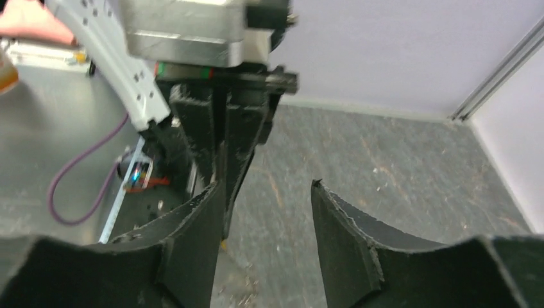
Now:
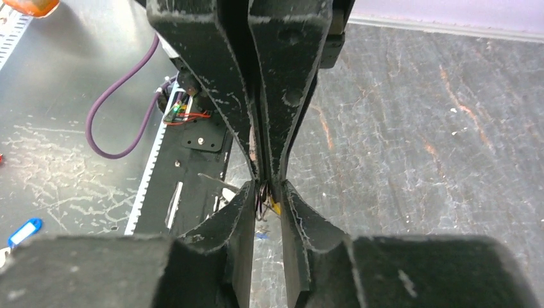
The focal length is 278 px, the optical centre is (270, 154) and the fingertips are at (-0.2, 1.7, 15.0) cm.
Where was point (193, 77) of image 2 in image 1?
[160, 145]
